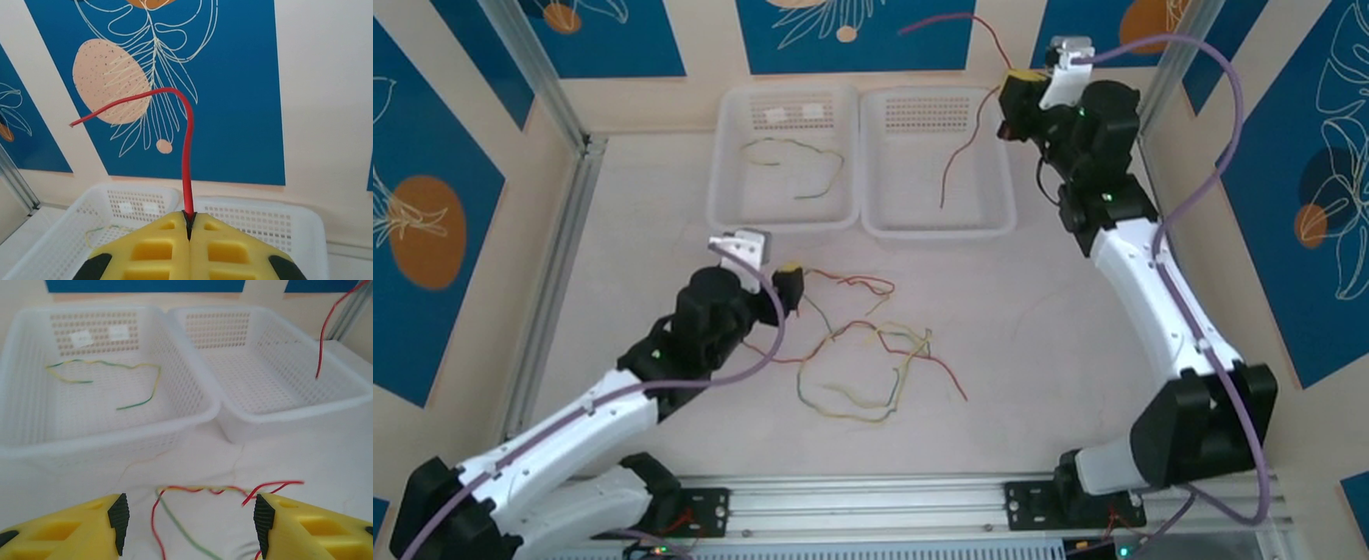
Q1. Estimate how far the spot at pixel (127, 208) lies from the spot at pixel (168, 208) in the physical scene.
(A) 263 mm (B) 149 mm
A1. B

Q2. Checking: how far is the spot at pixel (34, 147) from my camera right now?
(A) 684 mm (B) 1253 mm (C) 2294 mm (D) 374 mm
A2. A

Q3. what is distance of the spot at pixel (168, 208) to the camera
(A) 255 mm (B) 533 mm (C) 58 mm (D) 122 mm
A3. B

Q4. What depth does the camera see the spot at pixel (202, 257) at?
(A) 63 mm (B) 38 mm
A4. A

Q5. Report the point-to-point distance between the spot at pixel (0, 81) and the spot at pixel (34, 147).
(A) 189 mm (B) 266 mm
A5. A

